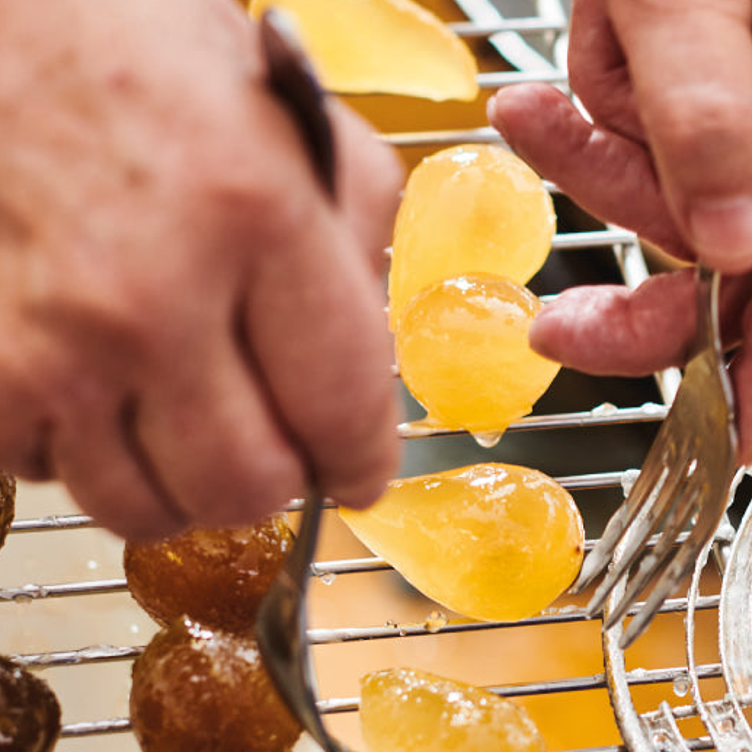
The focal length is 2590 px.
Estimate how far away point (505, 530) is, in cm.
54.8
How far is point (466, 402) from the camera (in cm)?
57.9
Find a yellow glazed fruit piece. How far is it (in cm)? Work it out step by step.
Location: (477, 538)
Edge pixels: (342, 517), (579, 552)
Span in pixels = √((579 − 342)² + (552 − 517)²) = 240 px
Real span ≈ 5.1 cm
Distance from the camera = focal length × real span / span in pixels = 2590 × 5.1 / 240 = 55.0 cm
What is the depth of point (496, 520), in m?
0.548
